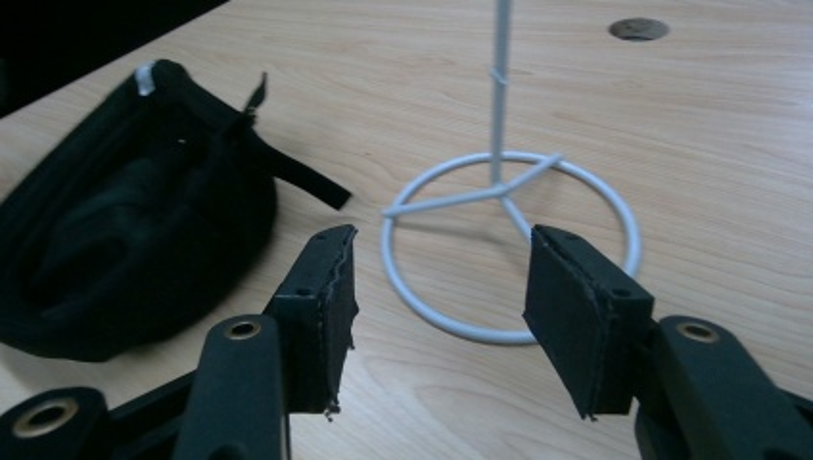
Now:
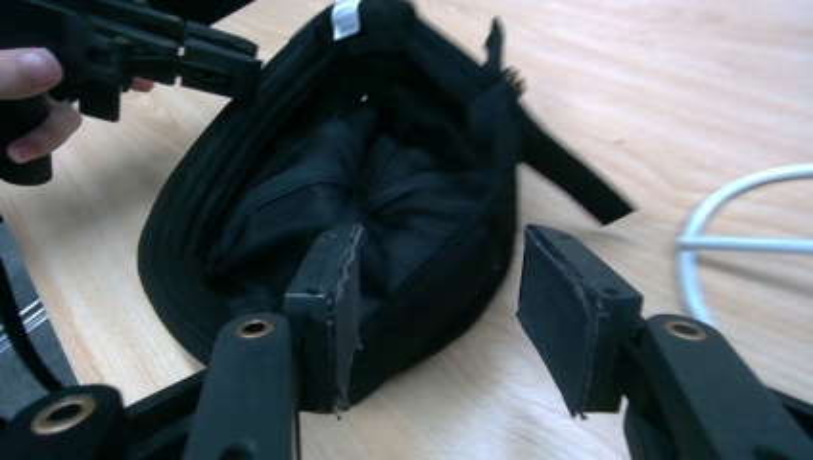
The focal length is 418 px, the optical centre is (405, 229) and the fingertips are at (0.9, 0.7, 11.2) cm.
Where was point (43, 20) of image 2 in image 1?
out of view
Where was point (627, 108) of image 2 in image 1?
[379, 129]
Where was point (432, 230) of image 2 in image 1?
[211, 228]
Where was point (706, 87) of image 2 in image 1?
[433, 110]
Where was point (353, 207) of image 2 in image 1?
[149, 221]
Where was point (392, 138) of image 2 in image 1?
[199, 168]
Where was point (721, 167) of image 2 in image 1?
[429, 162]
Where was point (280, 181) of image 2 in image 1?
[88, 206]
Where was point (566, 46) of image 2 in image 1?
[347, 89]
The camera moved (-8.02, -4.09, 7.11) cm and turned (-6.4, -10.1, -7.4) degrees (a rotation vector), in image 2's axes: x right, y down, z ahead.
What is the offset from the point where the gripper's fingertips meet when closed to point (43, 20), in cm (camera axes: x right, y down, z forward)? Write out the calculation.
Match in image 1: out of view, so can't triangulate
Estimated depth: about 17.4 cm
Right of the camera: about -15.2 cm
Down from the camera: about -8.8 cm
Offset = (right, down, depth) - fingertips = (-15.2, -8.8, 17.4) - (0.9, 0.7, 11.2) = (-16.1, -9.5, 6.2) cm
Is that point where the fingertips would close? no
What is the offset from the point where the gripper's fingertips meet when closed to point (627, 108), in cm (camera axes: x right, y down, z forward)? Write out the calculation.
Match in image 1: (379, 129)
Lens distortion: small
Corrected for the turn = (379, 129) rotated by (6.4, 10.1, 7.4) degrees = (470, 79)
Shift in x = 470 - 627 = -157 px
Pixels from centre = 470 - 405 = 65 px
Depth = (focal length * move right - pixels from centre * move ahead) / shift = (418 * (-8.02) - 65 * 7.11) / (-157) = (-3352.36 - 462.15) / (-157) = -3814.51 / (-157) = 24.3 cm
Right of the camera = (x - centre x) * depth / focal length = (627 - 405) * 24.3 / 418 = 12.9 cm
Down from the camera = (y - centre y) * depth / focal length = (108 - 229) * 24.3 / 418 = -7.0 cm
Offset = (right, down, depth) - fingertips = (12.9, -7.0, 24.3) - (0.9, 0.7, 11.2) = (12.0, -7.7, 13.1) cm
Is that point where the fingertips would close? no
